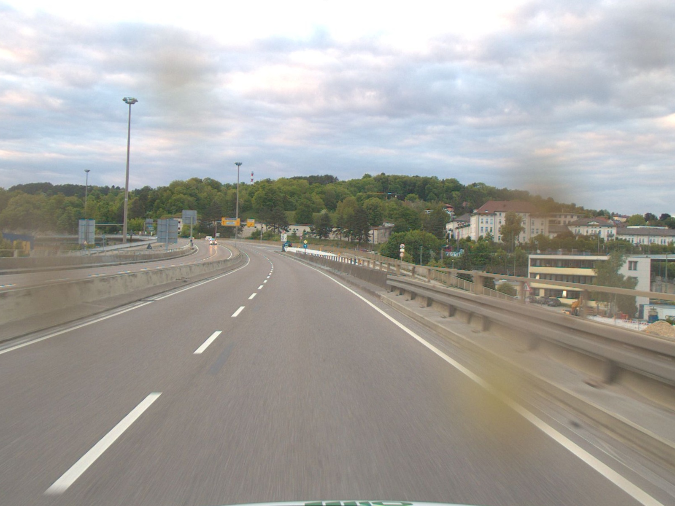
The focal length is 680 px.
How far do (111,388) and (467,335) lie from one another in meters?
6.12

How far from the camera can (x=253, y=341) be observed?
11.6 meters

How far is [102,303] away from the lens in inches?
707

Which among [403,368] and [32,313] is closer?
[403,368]

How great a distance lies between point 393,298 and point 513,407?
43.4 ft

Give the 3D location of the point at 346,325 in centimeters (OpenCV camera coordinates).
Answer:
(19, 148, 1457)

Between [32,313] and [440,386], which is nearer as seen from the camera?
[440,386]

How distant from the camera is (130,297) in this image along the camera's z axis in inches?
824

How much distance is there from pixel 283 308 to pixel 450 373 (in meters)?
10.4

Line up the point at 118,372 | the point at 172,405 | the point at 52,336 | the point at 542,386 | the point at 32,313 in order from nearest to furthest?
the point at 172,405
the point at 542,386
the point at 118,372
the point at 52,336
the point at 32,313

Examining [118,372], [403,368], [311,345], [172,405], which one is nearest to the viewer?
[172,405]

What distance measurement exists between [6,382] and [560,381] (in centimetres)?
628

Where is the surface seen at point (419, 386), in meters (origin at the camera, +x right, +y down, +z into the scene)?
(0.95, 1.47, 7.92)

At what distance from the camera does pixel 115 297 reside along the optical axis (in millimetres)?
20321

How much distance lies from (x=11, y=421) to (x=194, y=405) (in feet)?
5.49

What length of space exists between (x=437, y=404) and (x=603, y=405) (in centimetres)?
153

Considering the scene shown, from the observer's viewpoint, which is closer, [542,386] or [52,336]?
[542,386]

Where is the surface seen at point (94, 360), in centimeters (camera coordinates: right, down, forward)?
(-341, 144, 948)

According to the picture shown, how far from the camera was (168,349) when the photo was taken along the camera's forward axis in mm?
10717

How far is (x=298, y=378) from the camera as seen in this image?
27.1 ft

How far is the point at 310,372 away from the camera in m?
8.76

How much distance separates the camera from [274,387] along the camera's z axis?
7771mm

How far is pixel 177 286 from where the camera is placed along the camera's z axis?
28.3 m
